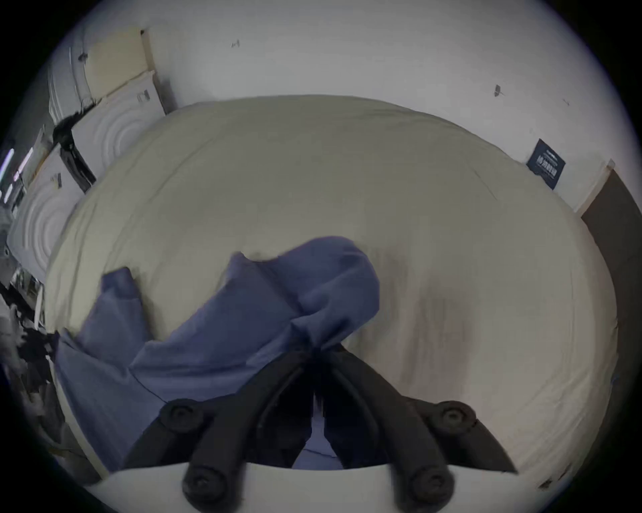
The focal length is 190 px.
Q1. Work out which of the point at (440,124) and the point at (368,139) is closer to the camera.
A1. point at (368,139)

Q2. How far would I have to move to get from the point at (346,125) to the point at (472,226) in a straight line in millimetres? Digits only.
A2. 279

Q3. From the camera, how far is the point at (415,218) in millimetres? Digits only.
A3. 175

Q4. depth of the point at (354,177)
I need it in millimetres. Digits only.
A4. 207

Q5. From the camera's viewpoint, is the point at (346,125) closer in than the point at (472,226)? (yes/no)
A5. No

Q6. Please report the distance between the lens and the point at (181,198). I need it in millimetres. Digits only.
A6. 202

